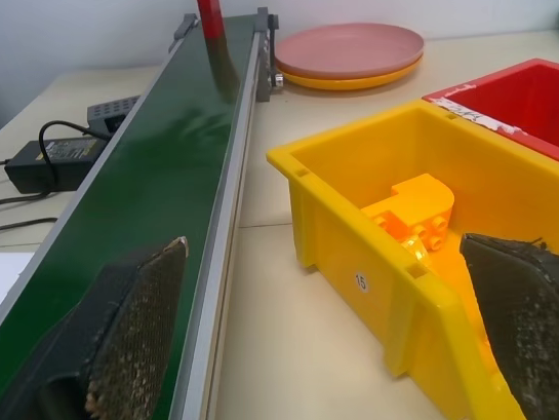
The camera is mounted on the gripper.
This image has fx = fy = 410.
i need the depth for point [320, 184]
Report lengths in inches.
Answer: 9in
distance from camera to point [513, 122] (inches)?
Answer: 14in
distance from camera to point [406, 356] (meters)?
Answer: 0.20m
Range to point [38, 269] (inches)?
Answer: 8in
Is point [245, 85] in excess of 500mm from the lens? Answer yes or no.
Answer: No
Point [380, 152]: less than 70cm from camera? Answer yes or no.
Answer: Yes
